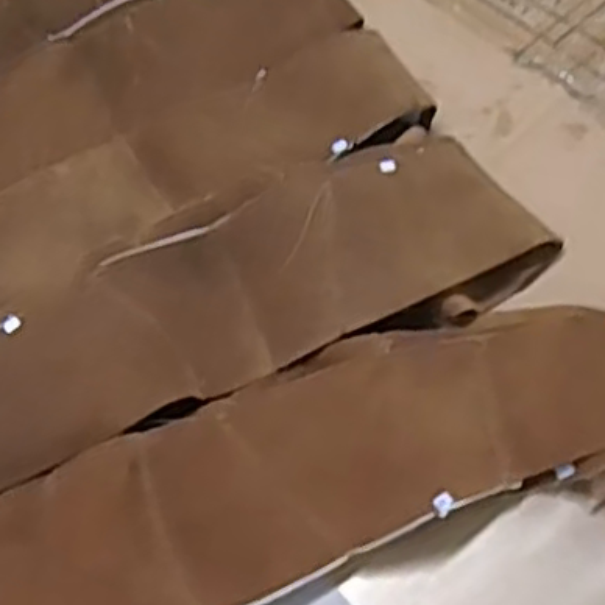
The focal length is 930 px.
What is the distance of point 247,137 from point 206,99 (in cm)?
3.8

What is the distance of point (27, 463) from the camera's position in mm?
420

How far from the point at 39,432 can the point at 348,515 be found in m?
0.140

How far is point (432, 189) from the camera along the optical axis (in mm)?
492

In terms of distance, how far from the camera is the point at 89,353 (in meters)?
0.439

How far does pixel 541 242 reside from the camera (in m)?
0.486

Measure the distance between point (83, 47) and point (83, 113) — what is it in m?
0.041

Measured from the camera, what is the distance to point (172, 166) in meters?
0.510

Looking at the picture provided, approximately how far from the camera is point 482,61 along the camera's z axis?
56.4 cm

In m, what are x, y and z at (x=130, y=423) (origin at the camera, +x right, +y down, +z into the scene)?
(-0.079, 0.054, 0.431)

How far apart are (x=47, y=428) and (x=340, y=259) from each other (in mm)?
161

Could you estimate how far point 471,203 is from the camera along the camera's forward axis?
49.1cm

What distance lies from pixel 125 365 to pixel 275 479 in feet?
0.278

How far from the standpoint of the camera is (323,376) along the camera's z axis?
445 millimetres

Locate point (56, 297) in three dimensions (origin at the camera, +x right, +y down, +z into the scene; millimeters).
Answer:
(-121, -2, 453)

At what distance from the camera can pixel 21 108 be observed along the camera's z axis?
518mm

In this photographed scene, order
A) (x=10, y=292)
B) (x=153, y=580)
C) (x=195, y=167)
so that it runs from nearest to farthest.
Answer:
(x=153, y=580)
(x=10, y=292)
(x=195, y=167)

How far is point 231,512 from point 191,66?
10.15 inches

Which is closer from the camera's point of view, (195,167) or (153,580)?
(153,580)

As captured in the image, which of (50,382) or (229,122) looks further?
(229,122)

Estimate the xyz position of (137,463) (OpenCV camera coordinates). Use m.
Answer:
(-0.074, 0.071, 0.423)

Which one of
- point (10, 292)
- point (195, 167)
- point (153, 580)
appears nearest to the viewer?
point (153, 580)

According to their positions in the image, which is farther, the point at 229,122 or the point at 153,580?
the point at 229,122
